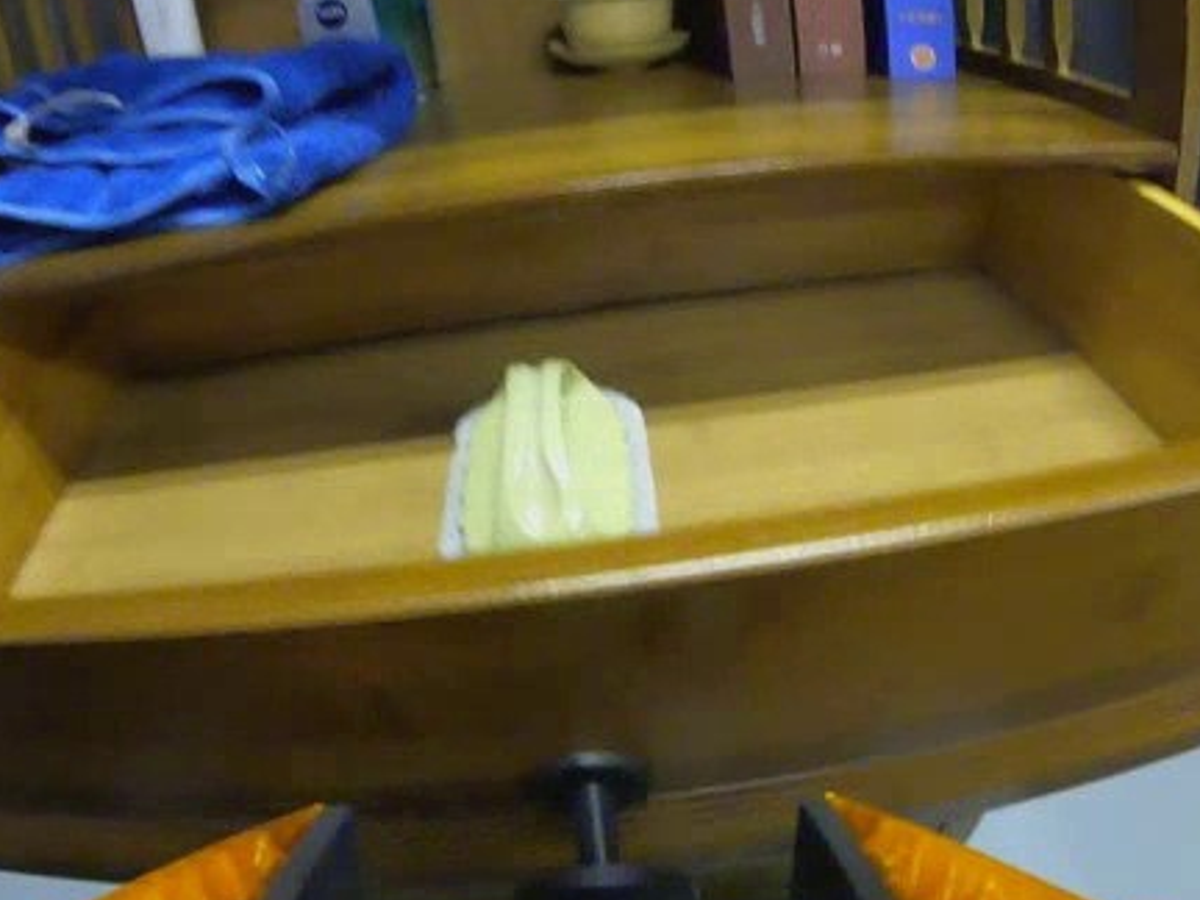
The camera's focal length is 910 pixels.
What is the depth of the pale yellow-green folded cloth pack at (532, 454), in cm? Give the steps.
True size ≈ 6.9 cm
Edges: (452, 465), (648, 440)
Size in the image = √((648 − 452)² + (465 − 440)²) = 198 px
Distance = focal length × true size ÷ size in the image = 910 × 6.9 ÷ 198 = 31.7 cm
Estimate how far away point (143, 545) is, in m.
0.35
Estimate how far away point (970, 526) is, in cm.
12.8
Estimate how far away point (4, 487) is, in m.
0.34
